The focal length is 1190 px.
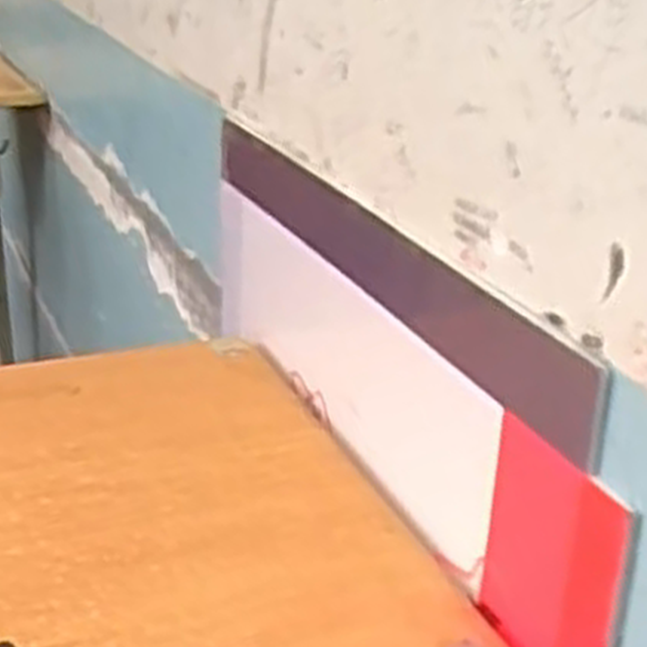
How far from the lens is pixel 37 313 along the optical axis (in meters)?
2.101

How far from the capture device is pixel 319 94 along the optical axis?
2.621ft

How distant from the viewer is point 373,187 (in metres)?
0.727

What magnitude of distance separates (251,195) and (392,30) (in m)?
0.280

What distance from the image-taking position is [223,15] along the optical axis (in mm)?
971

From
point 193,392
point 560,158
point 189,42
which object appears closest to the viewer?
point 560,158

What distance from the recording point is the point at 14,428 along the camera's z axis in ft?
2.541

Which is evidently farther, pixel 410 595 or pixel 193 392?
pixel 193 392

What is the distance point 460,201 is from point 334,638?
228mm

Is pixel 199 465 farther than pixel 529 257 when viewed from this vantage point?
Yes

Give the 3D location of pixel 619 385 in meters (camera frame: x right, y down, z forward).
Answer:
(0.123, 0.026, 0.506)

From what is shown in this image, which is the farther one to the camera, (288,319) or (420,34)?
(288,319)

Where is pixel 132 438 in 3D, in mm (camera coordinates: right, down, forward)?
(-124, 75, 768)

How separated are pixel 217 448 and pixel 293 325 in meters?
0.162

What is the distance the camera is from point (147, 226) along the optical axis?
1.272 m

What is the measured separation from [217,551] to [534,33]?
12.55 inches

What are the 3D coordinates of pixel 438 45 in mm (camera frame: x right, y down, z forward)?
(60, -146, 633)

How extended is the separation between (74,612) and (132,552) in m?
0.057

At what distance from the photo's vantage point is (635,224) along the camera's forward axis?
0.488 metres

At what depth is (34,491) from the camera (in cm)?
69.7

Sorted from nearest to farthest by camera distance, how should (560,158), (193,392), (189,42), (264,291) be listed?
1. (560,158)
2. (193,392)
3. (264,291)
4. (189,42)

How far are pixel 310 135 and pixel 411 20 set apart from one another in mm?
178

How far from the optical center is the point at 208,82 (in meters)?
1.048
